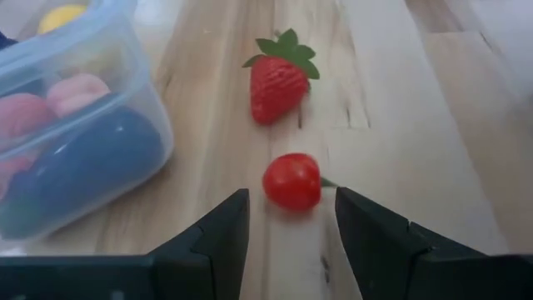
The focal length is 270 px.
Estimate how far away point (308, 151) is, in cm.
13.9
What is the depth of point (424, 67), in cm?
16.4
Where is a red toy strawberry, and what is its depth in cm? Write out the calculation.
Location: (284, 70)
Edge pixels: (250, 82), (316, 69)
Apparent size = sqrt((316 - 250)^2 + (82 - 69)^2) = 67 px
True size: about 3.6 cm
Distance from the camera = focal length * true size / apparent size = 270 * 3.6 / 67 = 14.5 cm
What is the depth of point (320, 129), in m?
0.14
